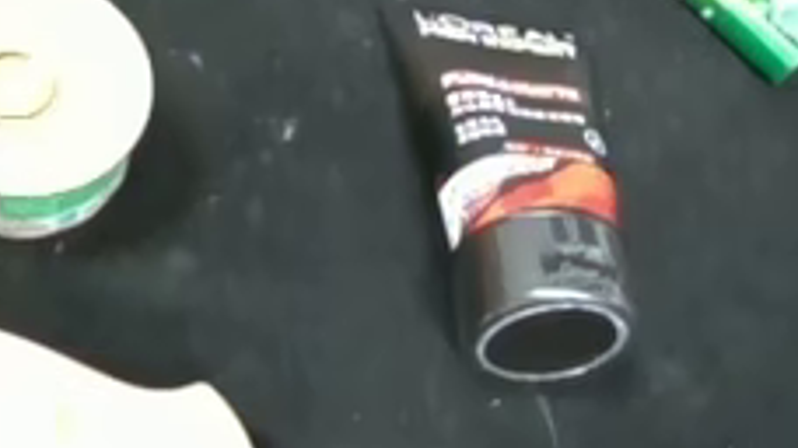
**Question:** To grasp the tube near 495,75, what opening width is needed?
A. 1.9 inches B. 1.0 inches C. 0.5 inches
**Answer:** A

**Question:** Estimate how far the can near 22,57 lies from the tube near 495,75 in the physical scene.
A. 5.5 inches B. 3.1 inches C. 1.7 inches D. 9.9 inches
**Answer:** A

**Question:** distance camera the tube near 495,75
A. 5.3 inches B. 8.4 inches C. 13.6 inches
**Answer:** C

